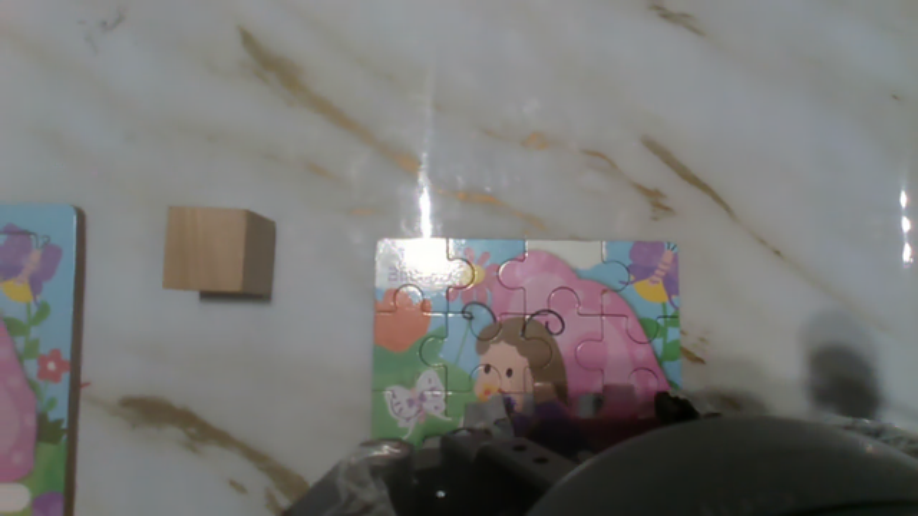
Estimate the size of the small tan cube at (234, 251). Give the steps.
True size: about 3.8 cm
Opposite edges: (165, 247), (272, 254)
Size in pixels = sqrt((272 - 165)^2 + (254 - 247)^2) = 107 px
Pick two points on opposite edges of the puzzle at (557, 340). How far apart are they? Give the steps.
True size: about 11.9 cm
Opposite edges: (375, 340), (679, 340)
Size in pixels = 679 - 375 = 304 px
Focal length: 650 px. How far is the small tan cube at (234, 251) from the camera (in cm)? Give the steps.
Depth = focal length * true size / size in pixels = 650 * 3.8 / 107 = 23.1 cm
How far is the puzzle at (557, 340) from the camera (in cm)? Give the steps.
Depth = focal length * true size / size in pixels = 650 * 11.9 / 304 = 25.4 cm
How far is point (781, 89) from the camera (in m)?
0.263
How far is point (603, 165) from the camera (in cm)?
26.3
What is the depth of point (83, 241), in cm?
26.5
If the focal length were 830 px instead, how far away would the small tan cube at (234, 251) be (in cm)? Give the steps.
Depth = focal length * true size / size in pixels = 830 * 3.8 / 107 = 29.5 cm
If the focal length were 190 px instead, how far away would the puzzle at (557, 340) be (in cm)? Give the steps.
Depth = focal length * true size / size in pixels = 190 * 11.9 / 304 = 7.4 cm
